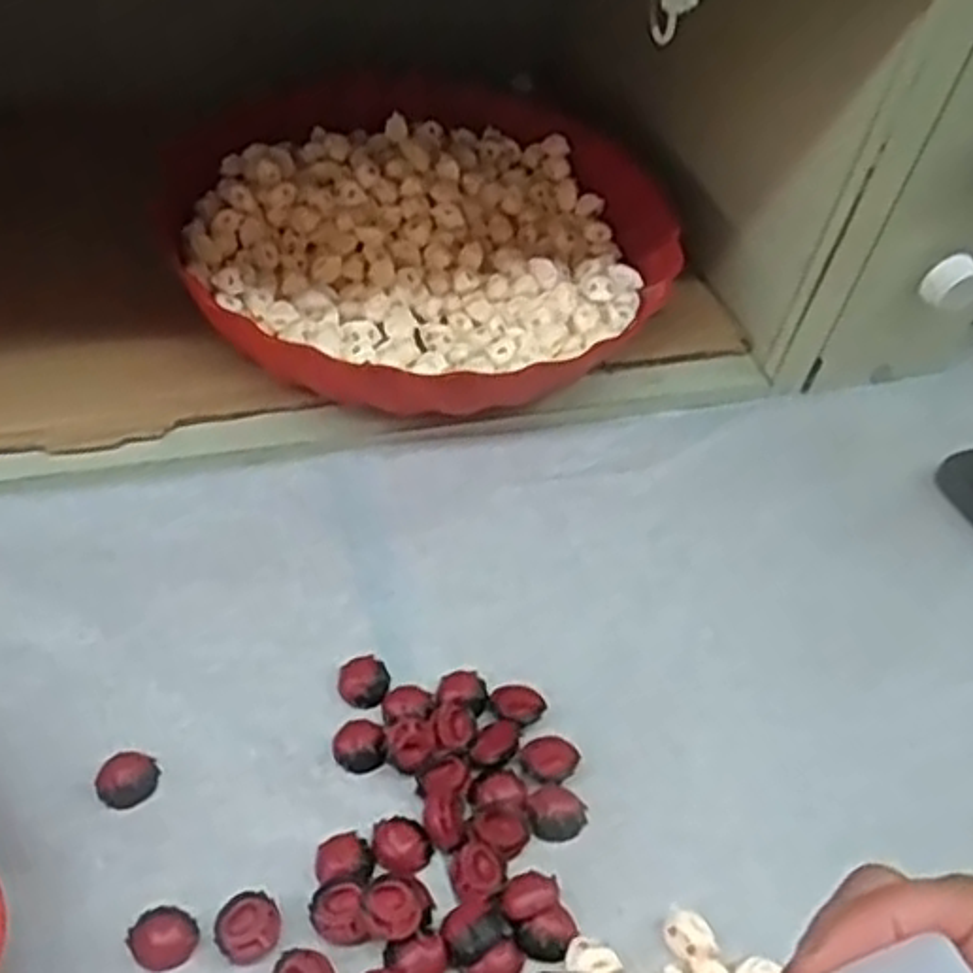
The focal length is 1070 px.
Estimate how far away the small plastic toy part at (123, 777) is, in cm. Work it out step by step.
Edges: (94, 779), (159, 779)
True size ≈ 2.2 cm
Size in the image = 159 - 94 = 65 px
Distance = focal length × true size / size in the image = 1070 × 2.2 / 65 = 36.2 cm
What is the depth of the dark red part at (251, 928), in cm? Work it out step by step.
Edges: (247, 890), (247, 964)
True size ≈ 2.3 cm
Size in the image = 964 - 890 = 74 px
Distance = focal length × true size / size in the image = 1070 × 2.3 / 74 = 33.3 cm
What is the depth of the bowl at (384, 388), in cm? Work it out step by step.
Edges: (159, 201), (670, 293)
True size ≈ 26.1 cm
Size in the image = √((670 - 159)² + (293 - 201)²) = 519 px
Distance = focal length × true size / size in the image = 1070 × 26.1 / 519 = 53.8 cm
